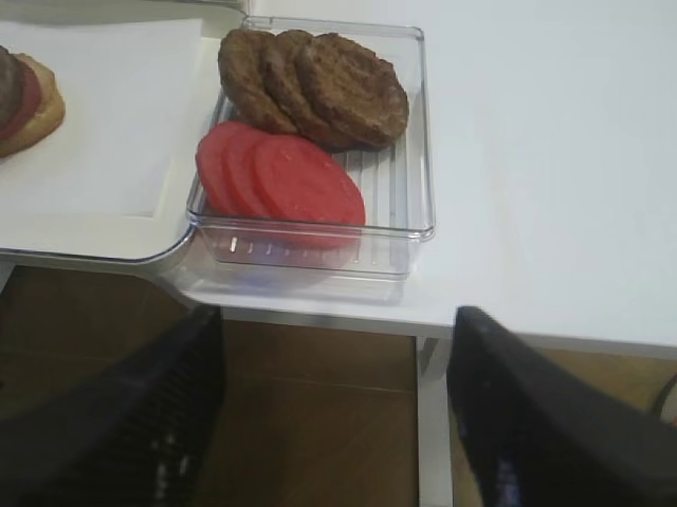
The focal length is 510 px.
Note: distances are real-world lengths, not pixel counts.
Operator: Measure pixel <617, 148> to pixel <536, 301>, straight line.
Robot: About 159 millimeters.
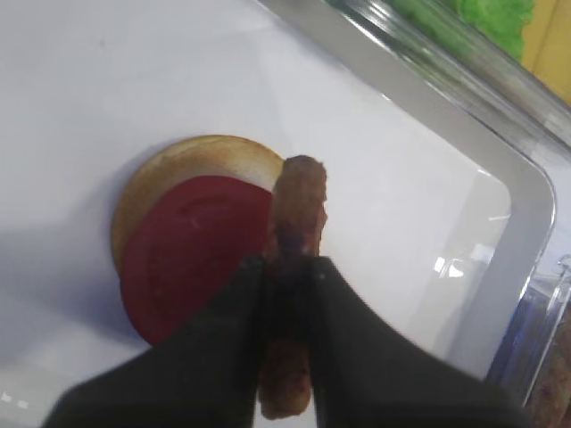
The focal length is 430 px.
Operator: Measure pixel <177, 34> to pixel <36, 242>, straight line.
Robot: About 114 millimeters.
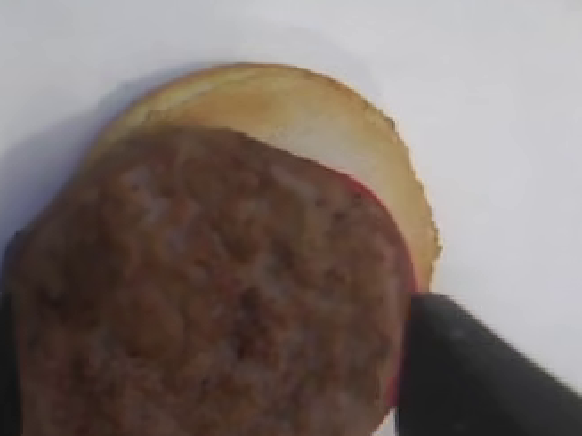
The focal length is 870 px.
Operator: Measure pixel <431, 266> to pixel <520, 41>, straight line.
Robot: About 69 millimeters.
